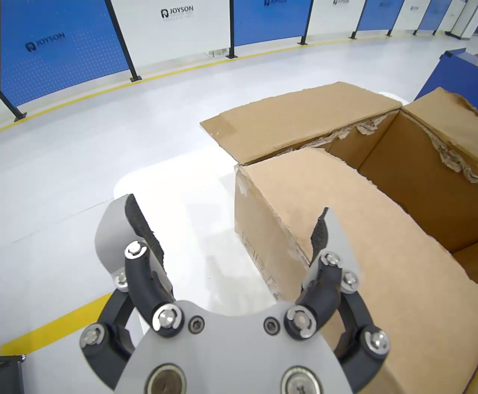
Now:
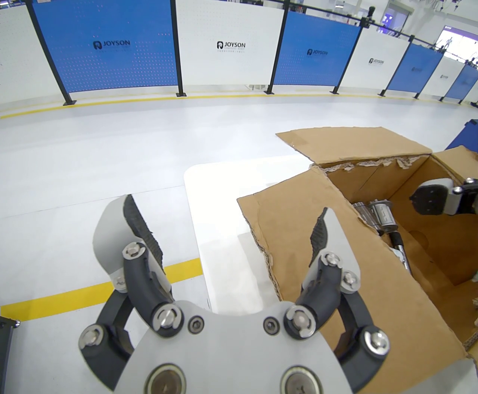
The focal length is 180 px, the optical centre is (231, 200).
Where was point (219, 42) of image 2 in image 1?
[163, 11]
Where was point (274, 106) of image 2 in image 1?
[239, 71]
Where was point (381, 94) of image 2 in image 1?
[352, 37]
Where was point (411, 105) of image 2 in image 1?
[384, 44]
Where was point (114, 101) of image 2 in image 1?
[65, 103]
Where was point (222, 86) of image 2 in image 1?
[179, 60]
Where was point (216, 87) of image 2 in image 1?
[173, 62]
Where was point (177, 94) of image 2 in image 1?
[132, 79]
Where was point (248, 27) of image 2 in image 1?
out of view
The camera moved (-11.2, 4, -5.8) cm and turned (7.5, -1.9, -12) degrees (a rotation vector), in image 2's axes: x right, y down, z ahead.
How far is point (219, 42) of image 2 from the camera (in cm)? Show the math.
Match in image 1: (163, 11)
Lens distortion: too large to triangulate
Depth ~ 223.3 cm
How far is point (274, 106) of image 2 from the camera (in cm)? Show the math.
Match in image 1: (239, 71)
Lens distortion: small
Without the rotation = (239, 71) rotated by (-7.5, 1.9, 12) degrees = (266, 108)
Shift in x = 266 - 274 = -8 px, too small to triangulate
Depth ~ 257.6 cm
